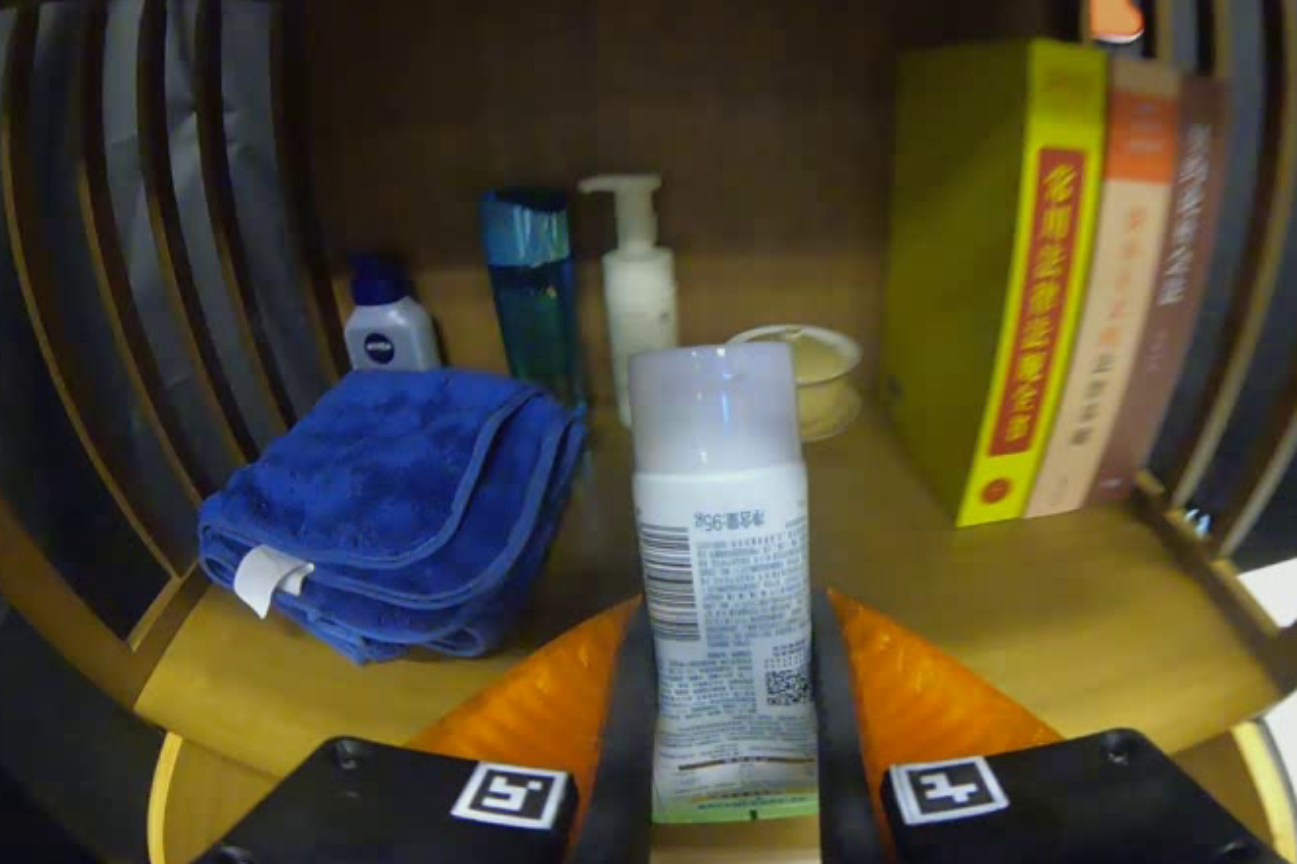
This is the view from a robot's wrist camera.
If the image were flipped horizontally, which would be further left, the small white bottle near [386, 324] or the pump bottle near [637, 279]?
The pump bottle

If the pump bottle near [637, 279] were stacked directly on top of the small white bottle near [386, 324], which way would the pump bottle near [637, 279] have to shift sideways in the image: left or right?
Left

